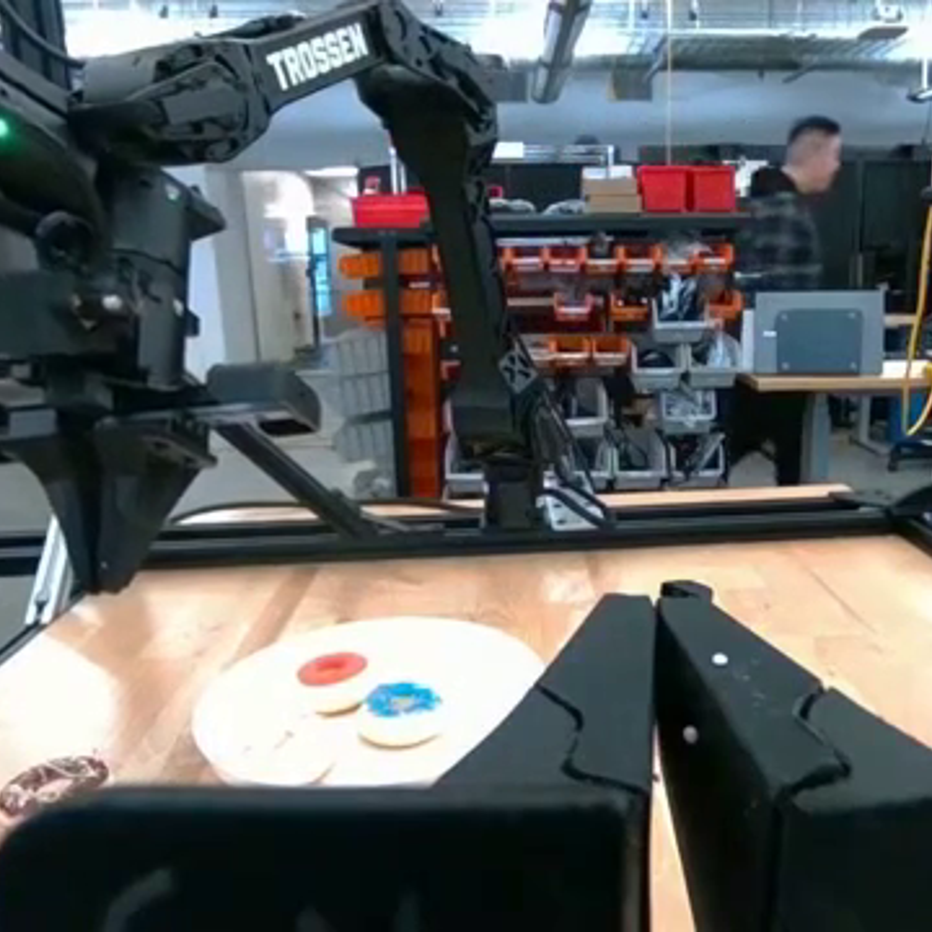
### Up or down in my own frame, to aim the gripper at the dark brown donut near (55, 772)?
down

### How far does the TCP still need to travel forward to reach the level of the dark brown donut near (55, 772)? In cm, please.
approx. 24.6 cm

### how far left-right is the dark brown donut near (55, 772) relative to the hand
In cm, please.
27.2 cm left

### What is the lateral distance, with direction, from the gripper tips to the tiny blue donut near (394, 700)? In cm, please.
10.9 cm left

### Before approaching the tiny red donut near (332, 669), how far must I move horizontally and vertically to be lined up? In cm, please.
15.3 cm left, then 23.5 cm down

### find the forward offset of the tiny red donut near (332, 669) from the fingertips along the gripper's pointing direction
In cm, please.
approx. 33.4 cm

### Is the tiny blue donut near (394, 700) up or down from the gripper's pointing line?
down

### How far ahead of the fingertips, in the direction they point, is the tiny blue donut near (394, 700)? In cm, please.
approx. 30.4 cm

